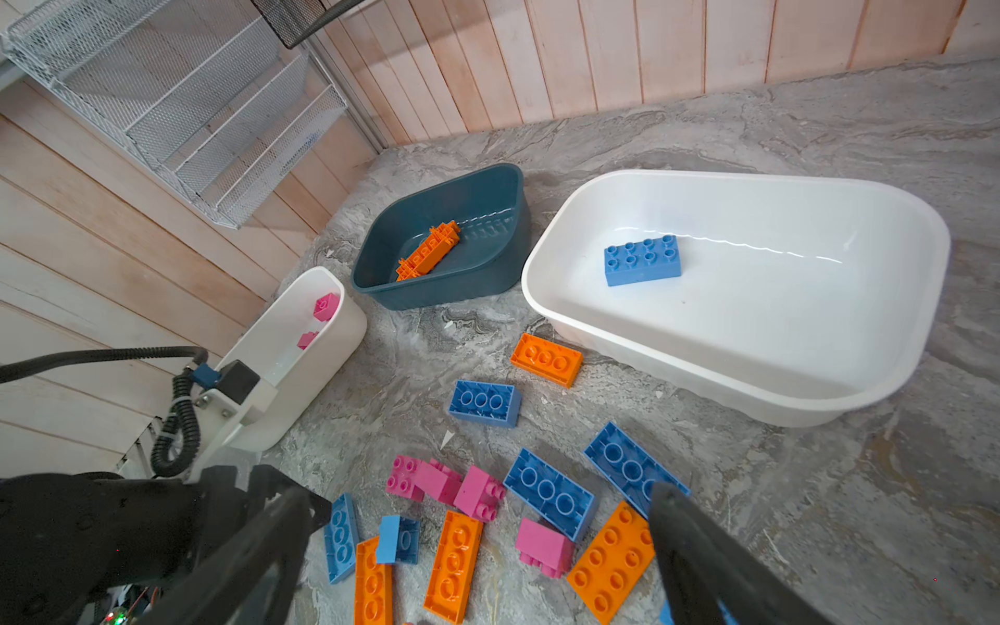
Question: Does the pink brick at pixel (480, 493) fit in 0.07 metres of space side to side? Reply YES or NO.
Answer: YES

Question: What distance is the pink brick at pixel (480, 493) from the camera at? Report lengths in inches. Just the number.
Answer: 11

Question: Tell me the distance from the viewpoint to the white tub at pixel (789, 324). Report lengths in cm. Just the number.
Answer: 26

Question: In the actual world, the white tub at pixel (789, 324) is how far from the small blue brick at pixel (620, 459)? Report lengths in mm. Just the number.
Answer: 161

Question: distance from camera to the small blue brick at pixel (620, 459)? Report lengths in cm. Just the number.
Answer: 25

